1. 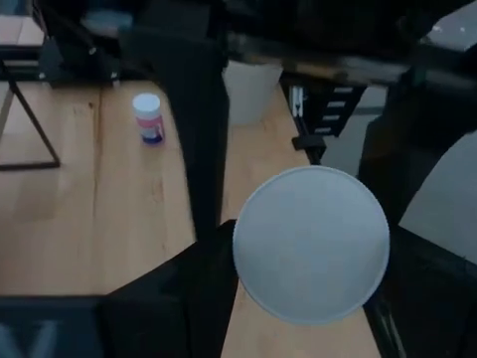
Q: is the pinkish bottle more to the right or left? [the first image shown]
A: Left.
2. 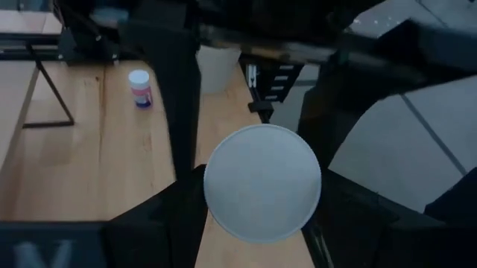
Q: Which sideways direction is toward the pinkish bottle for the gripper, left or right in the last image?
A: Left.
